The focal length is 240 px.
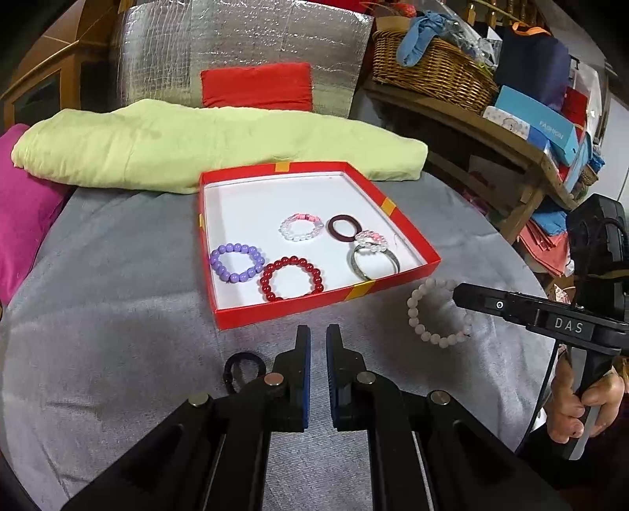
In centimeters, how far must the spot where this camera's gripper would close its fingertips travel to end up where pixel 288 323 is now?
8.8

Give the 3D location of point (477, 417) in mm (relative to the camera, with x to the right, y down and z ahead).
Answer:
(161, 146, 163)

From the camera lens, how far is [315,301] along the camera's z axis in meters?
0.217

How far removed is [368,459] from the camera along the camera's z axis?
0.137 meters

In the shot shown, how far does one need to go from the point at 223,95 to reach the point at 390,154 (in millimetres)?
629

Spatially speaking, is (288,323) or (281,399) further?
(288,323)

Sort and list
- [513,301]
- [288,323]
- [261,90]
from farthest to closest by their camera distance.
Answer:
[261,90] > [288,323] > [513,301]

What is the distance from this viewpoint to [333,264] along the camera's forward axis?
26.9cm

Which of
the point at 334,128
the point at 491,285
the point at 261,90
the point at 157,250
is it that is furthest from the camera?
the point at 261,90

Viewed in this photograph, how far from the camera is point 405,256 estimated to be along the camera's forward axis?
0.306 meters

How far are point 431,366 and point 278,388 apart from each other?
0.184 meters

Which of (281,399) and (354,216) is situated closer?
(281,399)

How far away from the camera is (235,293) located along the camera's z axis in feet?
0.733

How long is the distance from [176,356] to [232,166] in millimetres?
300

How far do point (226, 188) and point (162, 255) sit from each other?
158mm

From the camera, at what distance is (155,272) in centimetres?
22.6

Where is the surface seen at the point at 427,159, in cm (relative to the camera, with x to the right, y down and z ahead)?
(48.7, -47.6, 87.9)

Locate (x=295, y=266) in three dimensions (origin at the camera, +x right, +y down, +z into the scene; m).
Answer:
(-0.020, -0.004, 0.258)

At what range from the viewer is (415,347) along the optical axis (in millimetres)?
213

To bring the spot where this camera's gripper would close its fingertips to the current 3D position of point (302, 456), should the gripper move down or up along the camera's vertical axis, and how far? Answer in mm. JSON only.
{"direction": "down", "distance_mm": 100}

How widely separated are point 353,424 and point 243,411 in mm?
35

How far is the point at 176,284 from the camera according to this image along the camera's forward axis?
0.729 feet

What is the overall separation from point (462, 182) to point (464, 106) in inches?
11.90

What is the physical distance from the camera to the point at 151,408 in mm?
132

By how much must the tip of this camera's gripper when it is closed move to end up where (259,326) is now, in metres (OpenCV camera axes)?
(-0.048, 0.016, 0.077)

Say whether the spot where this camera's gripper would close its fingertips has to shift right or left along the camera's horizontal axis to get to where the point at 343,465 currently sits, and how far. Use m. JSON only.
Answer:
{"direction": "right", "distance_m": 0.021}

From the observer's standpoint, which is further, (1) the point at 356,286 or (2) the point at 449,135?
(2) the point at 449,135
